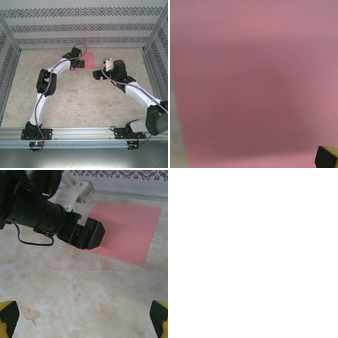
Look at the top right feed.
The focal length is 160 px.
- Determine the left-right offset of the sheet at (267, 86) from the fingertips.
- Right 2.0 cm.
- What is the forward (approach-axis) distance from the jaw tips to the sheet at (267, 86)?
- 4.5 cm.
